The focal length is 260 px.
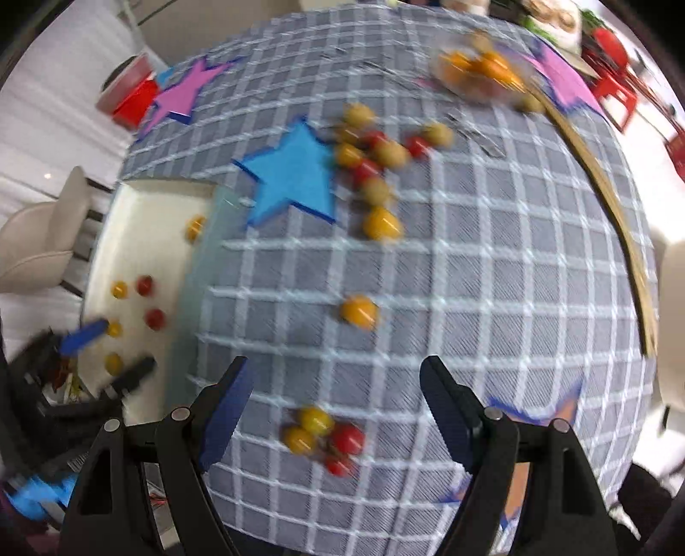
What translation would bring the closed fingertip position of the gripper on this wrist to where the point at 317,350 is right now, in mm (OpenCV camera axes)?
(-15, 9, 69)

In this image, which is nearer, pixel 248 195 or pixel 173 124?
pixel 248 195

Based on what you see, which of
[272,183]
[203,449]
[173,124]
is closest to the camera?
[203,449]

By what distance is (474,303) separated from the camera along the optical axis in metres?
0.179

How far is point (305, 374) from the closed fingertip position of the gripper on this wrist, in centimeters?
7.9

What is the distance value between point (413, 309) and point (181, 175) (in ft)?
0.976

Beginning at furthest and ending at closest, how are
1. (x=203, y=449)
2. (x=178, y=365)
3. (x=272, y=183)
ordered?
(x=272, y=183), (x=178, y=365), (x=203, y=449)

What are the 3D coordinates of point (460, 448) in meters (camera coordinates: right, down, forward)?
(0.039, 0.049, 0.065)

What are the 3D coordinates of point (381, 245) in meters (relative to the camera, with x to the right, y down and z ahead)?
(0.035, -0.036, 0.199)

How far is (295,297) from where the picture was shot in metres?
0.207

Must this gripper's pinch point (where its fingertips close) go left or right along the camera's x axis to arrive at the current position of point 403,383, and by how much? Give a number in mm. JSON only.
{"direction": "right", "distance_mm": 48}

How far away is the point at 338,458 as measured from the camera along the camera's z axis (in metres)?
0.168

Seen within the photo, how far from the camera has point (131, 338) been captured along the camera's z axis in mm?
239

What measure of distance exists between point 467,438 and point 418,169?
20.5 centimetres

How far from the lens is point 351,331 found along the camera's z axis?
0.641 feet

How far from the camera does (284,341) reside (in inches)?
8.05

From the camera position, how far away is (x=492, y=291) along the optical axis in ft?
0.580

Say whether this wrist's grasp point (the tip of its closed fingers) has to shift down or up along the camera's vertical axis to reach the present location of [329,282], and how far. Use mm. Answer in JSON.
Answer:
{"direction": "up", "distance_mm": 43}

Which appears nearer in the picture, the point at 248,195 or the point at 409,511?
the point at 409,511

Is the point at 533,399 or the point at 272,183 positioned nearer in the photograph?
the point at 533,399

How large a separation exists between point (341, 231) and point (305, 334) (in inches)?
3.38

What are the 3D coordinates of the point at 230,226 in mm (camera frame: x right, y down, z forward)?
(-99, -62, 227)

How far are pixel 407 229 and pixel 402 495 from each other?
221mm

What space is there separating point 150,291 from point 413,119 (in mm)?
320

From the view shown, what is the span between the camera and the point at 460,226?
0.616 feet

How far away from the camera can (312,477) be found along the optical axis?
18.5cm

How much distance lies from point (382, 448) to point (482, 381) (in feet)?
0.305
